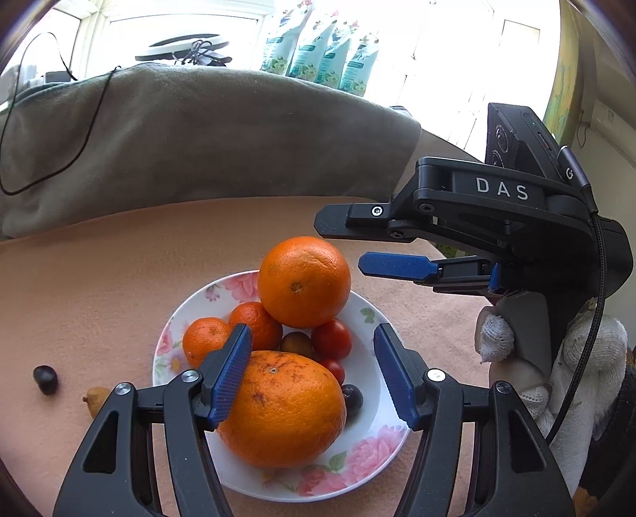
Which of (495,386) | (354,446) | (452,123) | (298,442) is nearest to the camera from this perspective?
(495,386)

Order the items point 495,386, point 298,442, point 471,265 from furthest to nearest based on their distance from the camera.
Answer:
point 471,265
point 298,442
point 495,386

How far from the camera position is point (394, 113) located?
341 millimetres

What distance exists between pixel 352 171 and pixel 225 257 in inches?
10.08

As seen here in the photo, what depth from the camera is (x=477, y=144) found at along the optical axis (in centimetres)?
148.0

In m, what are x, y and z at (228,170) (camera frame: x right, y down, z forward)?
(-0.109, -0.120, 0.283)

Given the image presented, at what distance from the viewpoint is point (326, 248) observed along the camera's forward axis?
0.513 ft

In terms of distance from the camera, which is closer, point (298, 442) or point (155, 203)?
point (298, 442)

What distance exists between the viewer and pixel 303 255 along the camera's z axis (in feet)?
0.482

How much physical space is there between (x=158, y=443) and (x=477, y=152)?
2264mm

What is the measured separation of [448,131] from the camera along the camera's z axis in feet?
4.828

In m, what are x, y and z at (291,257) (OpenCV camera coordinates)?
(-0.013, -0.004, 0.147)

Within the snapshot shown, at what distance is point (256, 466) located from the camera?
8.8 centimetres

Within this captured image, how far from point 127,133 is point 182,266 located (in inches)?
6.41

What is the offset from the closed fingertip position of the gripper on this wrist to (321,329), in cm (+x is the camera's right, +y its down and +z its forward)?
(0.6, 1.2, 4.4)

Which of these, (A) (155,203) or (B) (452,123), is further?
(B) (452,123)

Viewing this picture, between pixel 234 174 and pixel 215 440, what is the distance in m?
0.291

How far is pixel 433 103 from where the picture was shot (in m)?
1.235

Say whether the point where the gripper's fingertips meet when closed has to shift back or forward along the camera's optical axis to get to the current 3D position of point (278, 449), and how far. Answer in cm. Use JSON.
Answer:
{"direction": "back", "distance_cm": 4.9}

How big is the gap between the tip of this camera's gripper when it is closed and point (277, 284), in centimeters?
3.4

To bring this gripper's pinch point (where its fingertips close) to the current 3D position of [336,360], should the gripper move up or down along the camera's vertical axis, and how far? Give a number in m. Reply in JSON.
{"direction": "down", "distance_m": 0.036}

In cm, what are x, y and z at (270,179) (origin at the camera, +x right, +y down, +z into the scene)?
(-6.1, -12.0, 32.9)

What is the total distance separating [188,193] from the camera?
10.74 inches

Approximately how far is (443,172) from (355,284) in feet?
0.661

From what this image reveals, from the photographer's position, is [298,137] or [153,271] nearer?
[153,271]

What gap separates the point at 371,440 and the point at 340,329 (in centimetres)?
8.4

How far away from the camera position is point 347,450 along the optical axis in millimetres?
117
